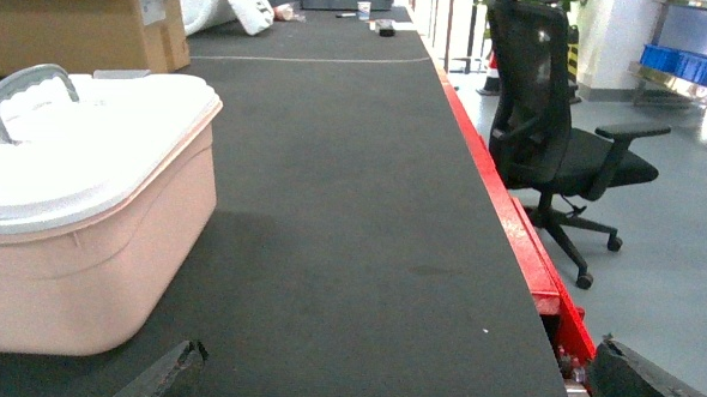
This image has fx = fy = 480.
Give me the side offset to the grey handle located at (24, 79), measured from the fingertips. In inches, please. left by 11.4 in
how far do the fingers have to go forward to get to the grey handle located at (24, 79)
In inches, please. 13.4 in
